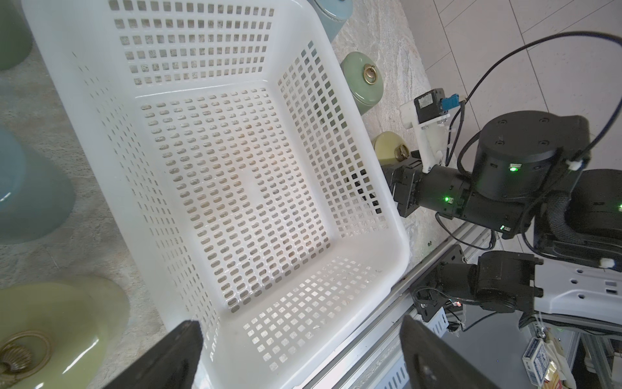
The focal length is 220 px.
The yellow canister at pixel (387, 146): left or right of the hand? right
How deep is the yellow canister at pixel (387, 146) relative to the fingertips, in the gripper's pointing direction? about 0.281m
